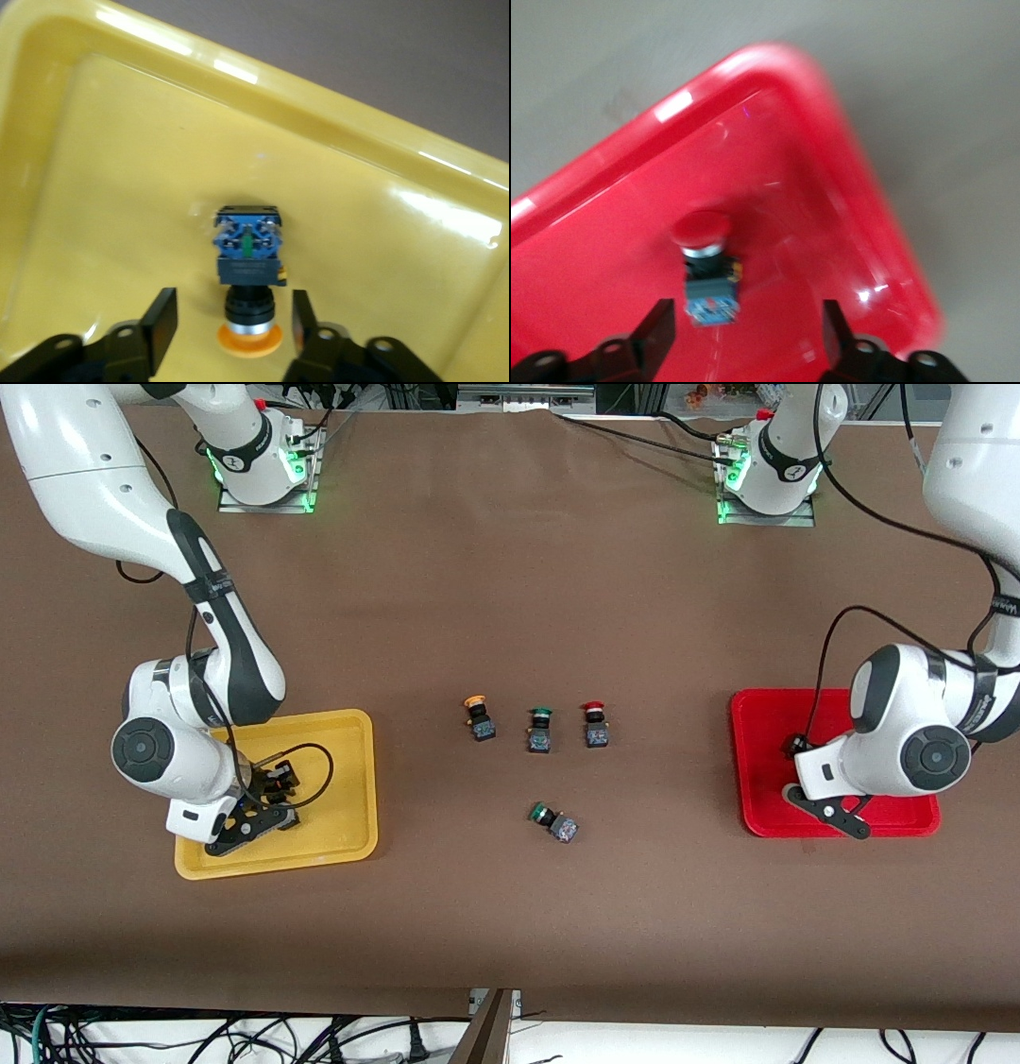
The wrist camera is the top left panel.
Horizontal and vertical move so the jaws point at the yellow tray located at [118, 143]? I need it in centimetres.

left 7.2, up 8.6

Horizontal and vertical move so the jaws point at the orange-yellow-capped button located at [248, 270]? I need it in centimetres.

right 0.7, up 1.7

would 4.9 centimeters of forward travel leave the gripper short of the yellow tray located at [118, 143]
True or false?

False

